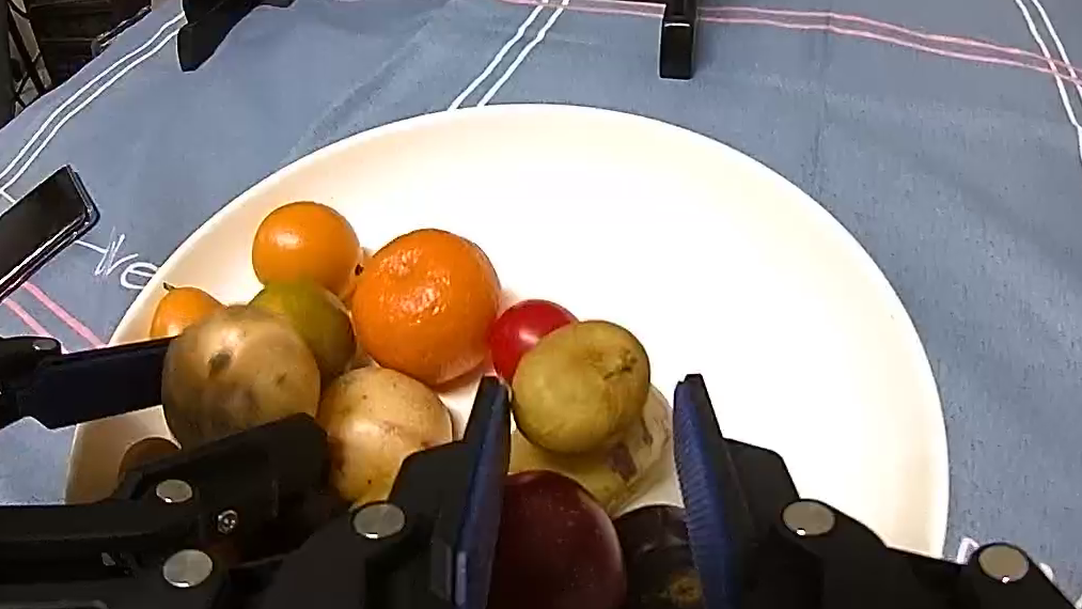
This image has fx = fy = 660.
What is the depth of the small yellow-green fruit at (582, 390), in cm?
15.6
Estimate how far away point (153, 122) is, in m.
0.34
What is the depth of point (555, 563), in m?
0.10
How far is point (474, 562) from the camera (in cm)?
7.4
